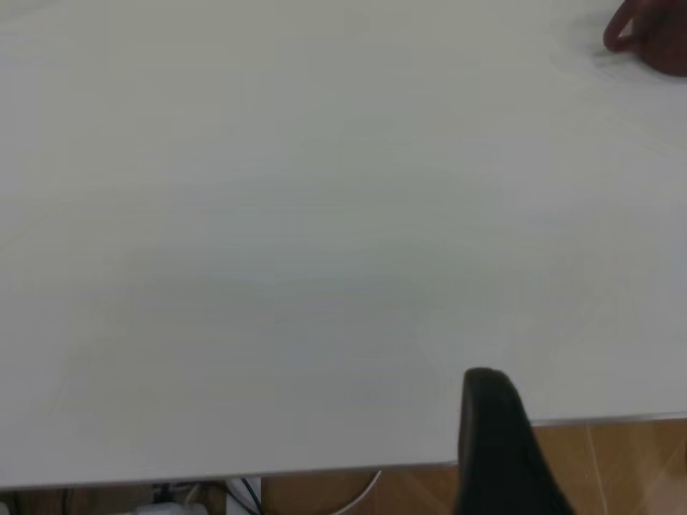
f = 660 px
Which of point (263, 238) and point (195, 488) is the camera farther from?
point (195, 488)

